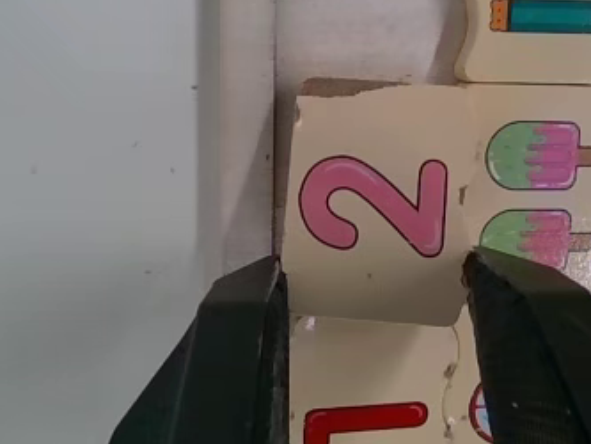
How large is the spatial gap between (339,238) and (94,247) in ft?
0.13

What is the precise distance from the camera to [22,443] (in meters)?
0.12

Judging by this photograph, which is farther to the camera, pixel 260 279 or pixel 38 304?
pixel 38 304

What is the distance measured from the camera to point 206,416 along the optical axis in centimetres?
6.6

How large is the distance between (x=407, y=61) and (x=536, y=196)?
30 millimetres

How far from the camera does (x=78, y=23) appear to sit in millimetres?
101

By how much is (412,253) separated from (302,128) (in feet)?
0.08

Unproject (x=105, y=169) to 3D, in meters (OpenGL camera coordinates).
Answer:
(-0.029, 0.008, -0.107)

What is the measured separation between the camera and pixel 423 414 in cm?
11.8

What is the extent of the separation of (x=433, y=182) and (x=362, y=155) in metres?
0.01

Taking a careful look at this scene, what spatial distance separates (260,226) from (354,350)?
2.5 centimetres

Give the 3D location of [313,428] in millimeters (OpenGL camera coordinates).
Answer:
(3, -34, -115)

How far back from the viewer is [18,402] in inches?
4.53

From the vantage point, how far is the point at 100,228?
10.9 cm

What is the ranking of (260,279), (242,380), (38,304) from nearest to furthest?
(242,380) → (260,279) → (38,304)

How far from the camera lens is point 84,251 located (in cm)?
11.0

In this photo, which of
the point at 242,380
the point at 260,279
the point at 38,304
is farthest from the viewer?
the point at 38,304

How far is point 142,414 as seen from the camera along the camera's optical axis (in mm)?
70

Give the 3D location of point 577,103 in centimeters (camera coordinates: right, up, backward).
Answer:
(4.4, 1.9, -10.8)

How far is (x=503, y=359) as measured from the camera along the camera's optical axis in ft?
0.28

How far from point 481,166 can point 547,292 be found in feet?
0.11

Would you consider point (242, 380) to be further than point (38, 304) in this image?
No

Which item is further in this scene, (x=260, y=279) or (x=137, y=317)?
(x=137, y=317)
